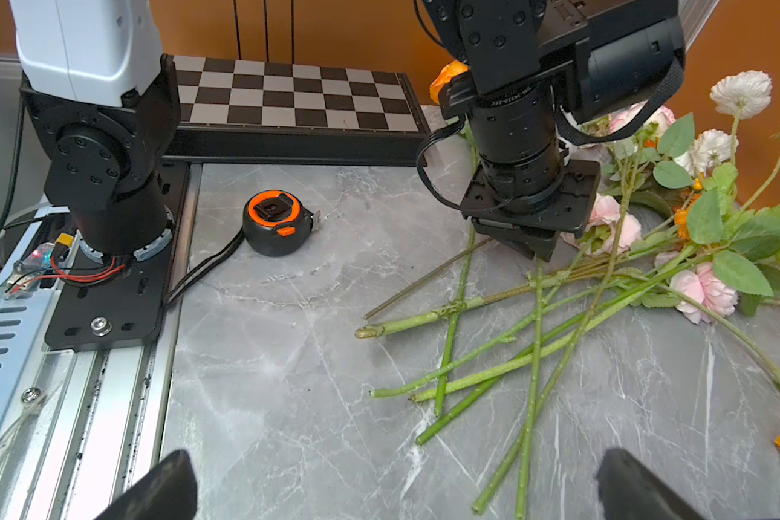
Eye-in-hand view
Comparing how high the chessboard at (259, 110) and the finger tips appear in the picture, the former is higher.
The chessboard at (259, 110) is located 43.6 cm from the end effector's fingertips.
